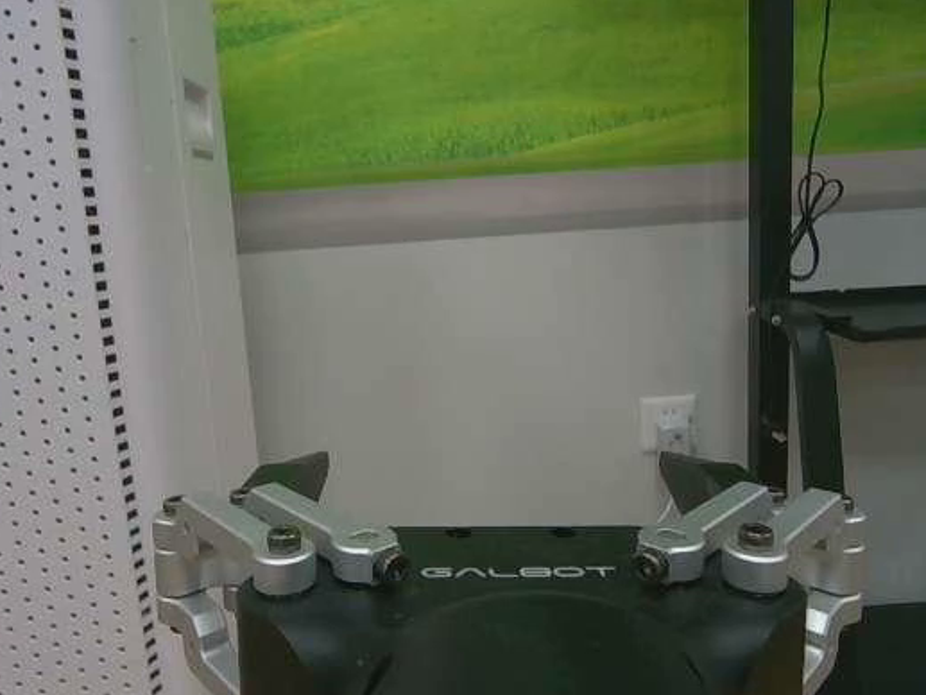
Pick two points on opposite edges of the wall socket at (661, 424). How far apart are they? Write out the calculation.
True size: about 7.6 cm
Edges: (642, 424), (694, 424)
Size in pixels = 694 - 642 = 52 px
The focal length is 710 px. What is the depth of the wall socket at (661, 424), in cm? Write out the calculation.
Depth = focal length * true size / size in pixels = 710 * 7.6 / 52 = 103.8 cm
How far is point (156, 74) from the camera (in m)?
0.582
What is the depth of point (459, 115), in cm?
98.0
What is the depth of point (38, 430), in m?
0.532
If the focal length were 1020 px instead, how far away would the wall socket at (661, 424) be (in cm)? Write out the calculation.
Depth = focal length * true size / size in pixels = 1020 * 7.6 / 52 = 149.1 cm
